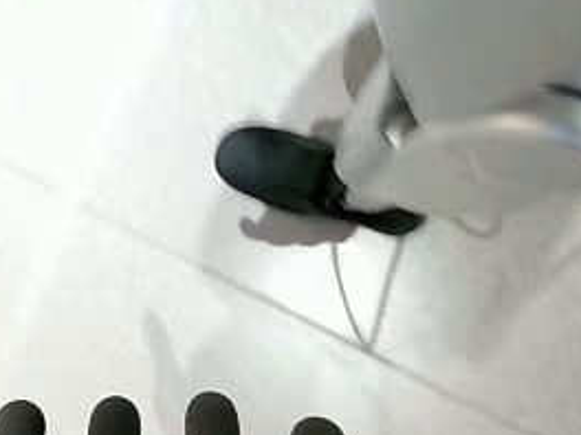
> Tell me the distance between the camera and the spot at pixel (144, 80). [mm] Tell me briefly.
The depth of the spot at pixel (144, 80) is 684 mm.
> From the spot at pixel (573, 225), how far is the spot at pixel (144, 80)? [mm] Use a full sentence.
The spot at pixel (144, 80) lies at a distance from the spot at pixel (573, 225) of about 407 mm.
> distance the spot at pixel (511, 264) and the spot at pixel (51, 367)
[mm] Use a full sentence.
The vector from the spot at pixel (511, 264) to the spot at pixel (51, 367) has a length of 453 mm.
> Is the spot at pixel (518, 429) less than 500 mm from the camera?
No
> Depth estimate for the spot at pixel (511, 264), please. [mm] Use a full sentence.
Seen from the camera, the spot at pixel (511, 264) lies at a depth of 681 mm.
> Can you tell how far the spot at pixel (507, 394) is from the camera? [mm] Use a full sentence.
The distance from the camera to the spot at pixel (507, 394) is 683 mm.
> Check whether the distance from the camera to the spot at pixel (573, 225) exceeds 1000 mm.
No
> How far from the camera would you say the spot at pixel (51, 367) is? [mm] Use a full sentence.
The estimated depth of the spot at pixel (51, 367) from the camera is 687 mm.
